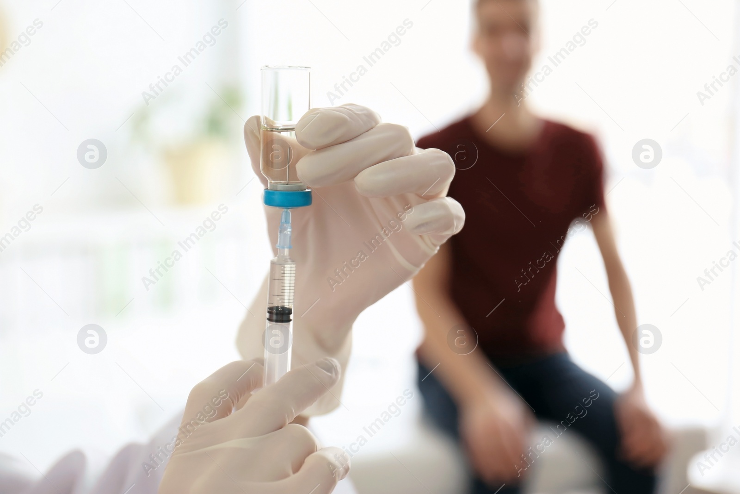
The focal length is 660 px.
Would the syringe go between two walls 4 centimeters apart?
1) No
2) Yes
2)
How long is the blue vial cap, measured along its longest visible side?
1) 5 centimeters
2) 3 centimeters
2)
